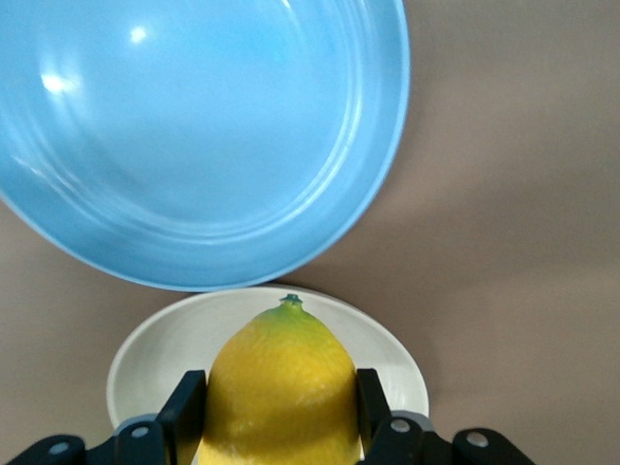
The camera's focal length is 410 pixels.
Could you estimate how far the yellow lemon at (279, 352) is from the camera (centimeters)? about 14.0 centimeters
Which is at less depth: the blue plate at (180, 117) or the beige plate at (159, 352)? the blue plate
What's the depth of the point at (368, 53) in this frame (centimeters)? about 16.6 centimeters
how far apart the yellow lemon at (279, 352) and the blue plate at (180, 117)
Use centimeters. about 11.8 centimeters
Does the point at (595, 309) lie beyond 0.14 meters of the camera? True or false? true
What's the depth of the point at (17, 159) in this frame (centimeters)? about 18.6 centimeters
